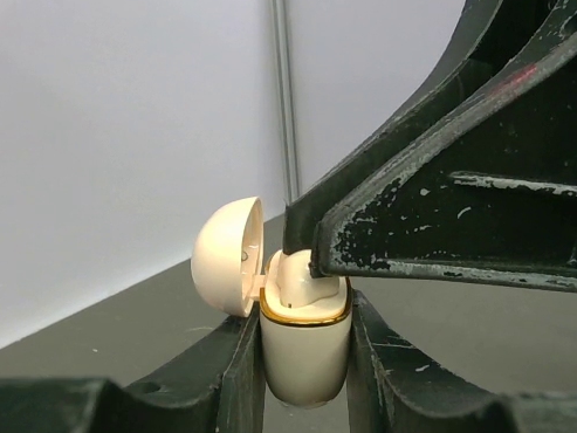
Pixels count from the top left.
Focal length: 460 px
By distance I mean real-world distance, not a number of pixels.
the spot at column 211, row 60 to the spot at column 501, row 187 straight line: 84.4 centimetres
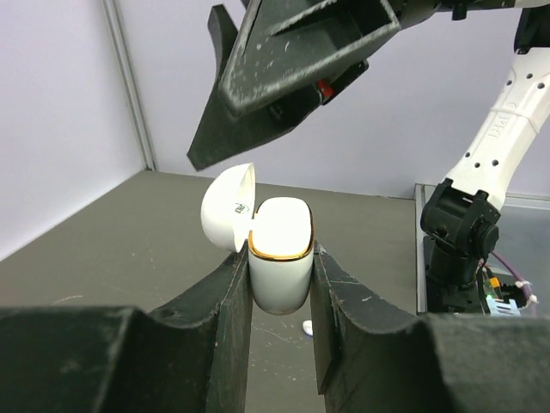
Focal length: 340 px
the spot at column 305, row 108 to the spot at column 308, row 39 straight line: 8.0 centimetres
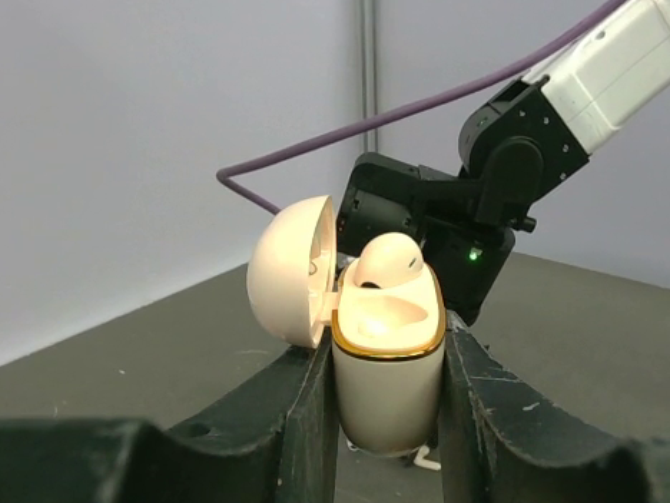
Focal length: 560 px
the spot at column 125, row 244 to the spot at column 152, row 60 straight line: 23.7 centimetres
